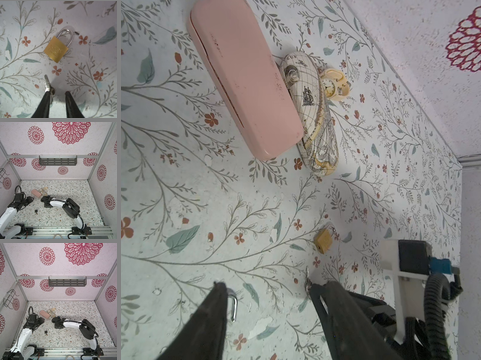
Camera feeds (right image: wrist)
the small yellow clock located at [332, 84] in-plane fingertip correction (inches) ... right by 3.3, up by 2.8
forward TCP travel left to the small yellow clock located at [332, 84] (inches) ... 10.5
